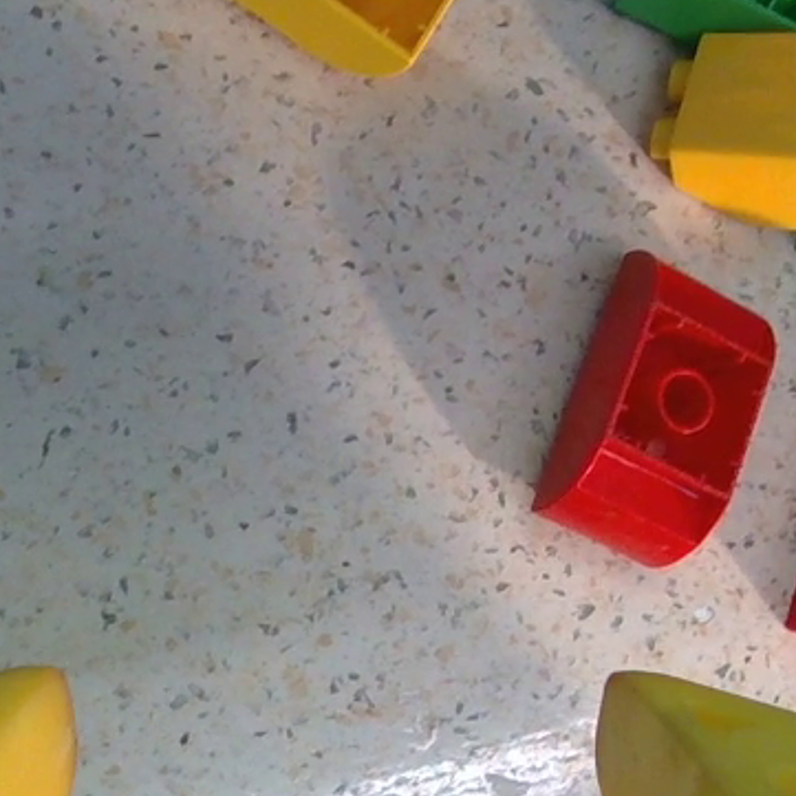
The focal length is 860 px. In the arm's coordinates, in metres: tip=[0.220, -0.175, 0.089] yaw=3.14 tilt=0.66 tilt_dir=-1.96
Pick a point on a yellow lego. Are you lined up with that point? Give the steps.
Yellow lego: pixel (746, 137)
Spot straight below the gripper: (222, 626)
Gap right in the image ≈ 0.108 m
Gap up in the image ≈ 0.102 m
Image right, in the arm's axes = (cos(yaw), sin(yaw)) = (cos(3.14), sin(3.14)) = (-1.000, 0.002)
Image up, in the arm's axes = (-sin(yaw), cos(yaw)) = (-0.002, -1.000)
Move = gap right * image right + gap up * image up = 0.108 * (-1.000, 0.002) + 0.102 * (-0.002, -1.000) = (-0.108, -0.102) m
Target = tip + move = (0.220, -0.175) + (-0.108, -0.102) = (0.112, -0.277) m
Length of the move = sqrt((-0.108)^2 + (-0.102)^2) = 0.149 m
Lined up (within 0.02 m)? 0.149 >= 0.02, so no
